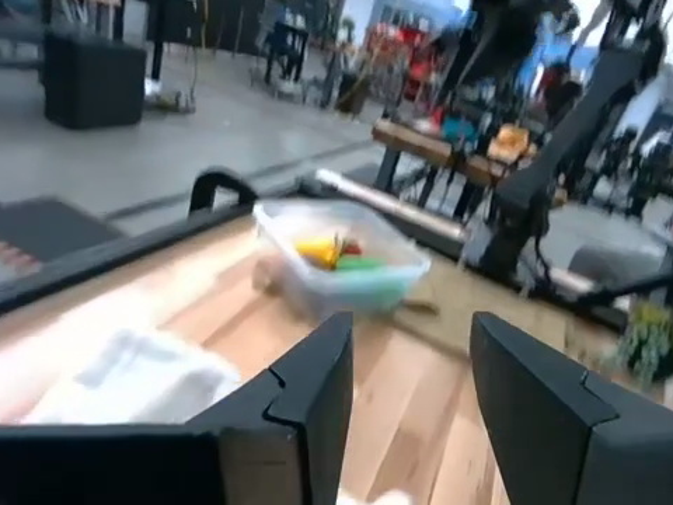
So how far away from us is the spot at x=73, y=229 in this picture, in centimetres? 215.4 centimetres.
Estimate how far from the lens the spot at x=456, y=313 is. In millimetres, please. 578 millimetres.
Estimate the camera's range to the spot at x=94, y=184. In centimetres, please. 263.3 centimetres.
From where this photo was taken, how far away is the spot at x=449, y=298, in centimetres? 61.0 centimetres.
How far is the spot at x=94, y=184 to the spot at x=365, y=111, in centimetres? 349.6 centimetres.
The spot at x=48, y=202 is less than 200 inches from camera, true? Yes.
